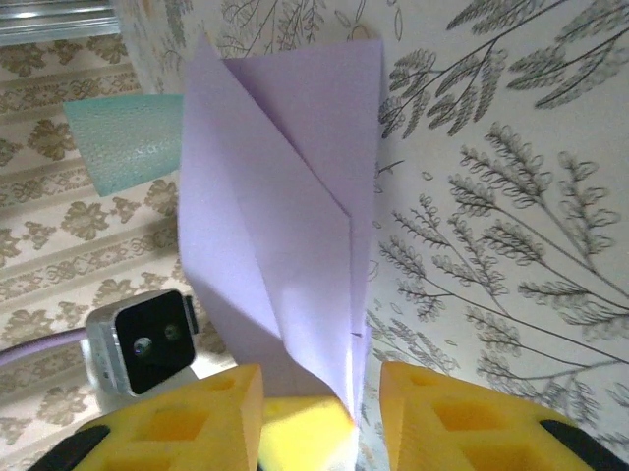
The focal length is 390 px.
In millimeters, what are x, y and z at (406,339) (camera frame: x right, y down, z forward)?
(37, 44, 161)

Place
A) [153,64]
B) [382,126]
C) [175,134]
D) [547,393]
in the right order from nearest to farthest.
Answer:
[547,393]
[382,126]
[175,134]
[153,64]

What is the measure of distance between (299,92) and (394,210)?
0.056 m

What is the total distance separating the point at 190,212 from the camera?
16.8cm

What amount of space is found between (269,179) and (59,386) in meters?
0.698

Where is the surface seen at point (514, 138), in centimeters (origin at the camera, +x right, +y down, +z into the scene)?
(4.6, -2.2, 8.8)

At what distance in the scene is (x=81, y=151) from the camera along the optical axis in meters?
0.278

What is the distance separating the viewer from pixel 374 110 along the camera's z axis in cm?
12.5

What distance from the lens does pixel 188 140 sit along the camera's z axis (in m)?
0.162

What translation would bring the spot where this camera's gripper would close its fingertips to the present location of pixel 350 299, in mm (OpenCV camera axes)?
(11, -11, 51)

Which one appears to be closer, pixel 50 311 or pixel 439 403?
pixel 439 403

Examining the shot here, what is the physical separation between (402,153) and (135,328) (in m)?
0.142

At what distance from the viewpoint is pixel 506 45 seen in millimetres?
82

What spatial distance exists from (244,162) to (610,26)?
11.8 cm

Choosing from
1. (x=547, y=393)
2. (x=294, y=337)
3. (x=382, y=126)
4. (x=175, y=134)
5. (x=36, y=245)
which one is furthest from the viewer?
(x=36, y=245)

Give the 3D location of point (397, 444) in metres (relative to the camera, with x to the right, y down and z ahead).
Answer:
(0.016, 0.043, 0.078)

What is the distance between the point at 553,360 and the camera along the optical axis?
9.9 centimetres

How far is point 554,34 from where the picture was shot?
0.241 feet

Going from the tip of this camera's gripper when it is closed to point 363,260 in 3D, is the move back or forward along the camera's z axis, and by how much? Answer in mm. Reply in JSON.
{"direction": "forward", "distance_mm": 47}

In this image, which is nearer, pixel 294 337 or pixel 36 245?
pixel 294 337

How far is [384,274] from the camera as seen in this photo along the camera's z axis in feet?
0.522

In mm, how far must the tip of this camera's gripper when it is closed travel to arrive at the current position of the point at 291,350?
67

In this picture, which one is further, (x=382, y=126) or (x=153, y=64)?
(x=153, y=64)

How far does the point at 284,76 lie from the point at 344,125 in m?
0.032

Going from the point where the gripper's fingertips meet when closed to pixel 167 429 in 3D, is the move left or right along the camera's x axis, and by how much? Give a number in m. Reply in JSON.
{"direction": "left", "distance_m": 0.029}

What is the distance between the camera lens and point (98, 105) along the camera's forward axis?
0.289 meters

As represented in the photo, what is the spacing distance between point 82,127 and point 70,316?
493mm
